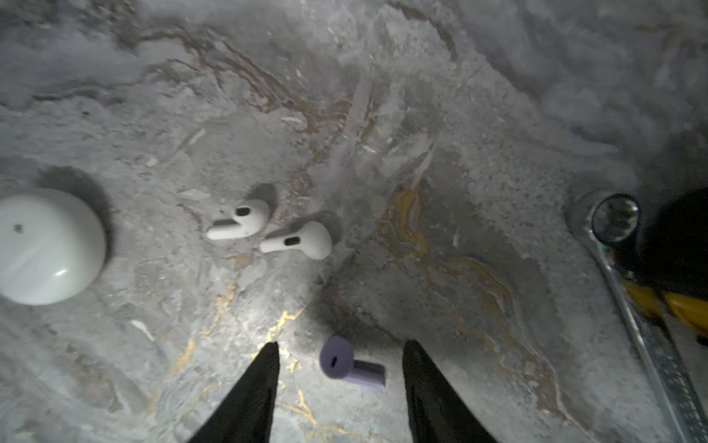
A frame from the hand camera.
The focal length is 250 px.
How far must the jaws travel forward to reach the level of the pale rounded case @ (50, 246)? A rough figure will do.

Approx. 29 mm

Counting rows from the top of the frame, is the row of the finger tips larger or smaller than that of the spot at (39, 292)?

Larger

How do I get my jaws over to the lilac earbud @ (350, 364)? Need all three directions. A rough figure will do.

5 mm to the right; 17 mm down; 8 mm forward

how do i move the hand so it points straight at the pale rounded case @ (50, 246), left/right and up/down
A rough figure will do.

124 mm to the left; 29 mm up

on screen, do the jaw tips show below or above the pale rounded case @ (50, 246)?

Below

